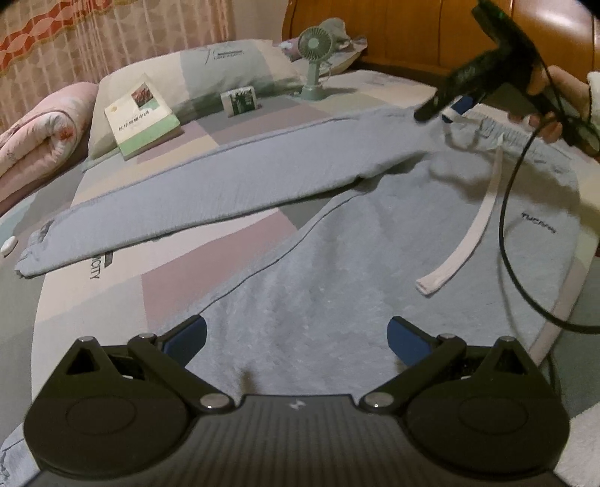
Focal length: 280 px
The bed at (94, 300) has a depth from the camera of 9.8 inches.
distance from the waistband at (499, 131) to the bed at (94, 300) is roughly 25.6 inches
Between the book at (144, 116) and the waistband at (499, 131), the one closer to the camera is the waistband.
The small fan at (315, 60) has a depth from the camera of 23.3 inches.
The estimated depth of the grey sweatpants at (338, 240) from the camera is 10.2 inches.
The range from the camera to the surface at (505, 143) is 13.7 inches.
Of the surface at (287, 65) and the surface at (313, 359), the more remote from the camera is the surface at (287, 65).
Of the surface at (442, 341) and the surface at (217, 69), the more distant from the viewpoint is the surface at (217, 69).
